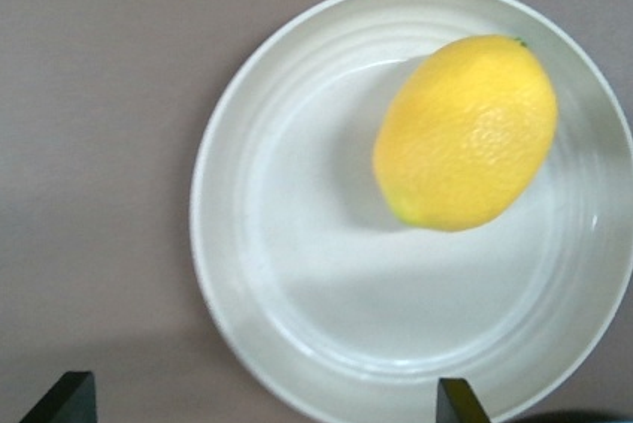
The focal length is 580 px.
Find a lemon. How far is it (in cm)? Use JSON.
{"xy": [466, 135], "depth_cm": 20.1}
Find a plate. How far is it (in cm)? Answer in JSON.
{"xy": [347, 307], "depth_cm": 25.9}
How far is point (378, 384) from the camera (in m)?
0.26
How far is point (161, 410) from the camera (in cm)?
26.2
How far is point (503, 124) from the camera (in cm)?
20.1
